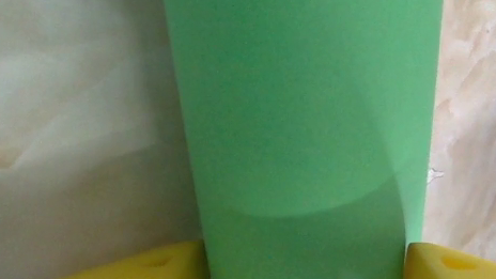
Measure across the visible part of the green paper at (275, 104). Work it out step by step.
Physical size ≈ 4.7 cm
Endpoints: (183, 104), (432, 104)
Size in the image = 432 − 183 = 249 px
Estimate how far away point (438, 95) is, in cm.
15.0
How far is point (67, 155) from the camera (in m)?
0.074
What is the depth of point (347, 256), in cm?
8.0
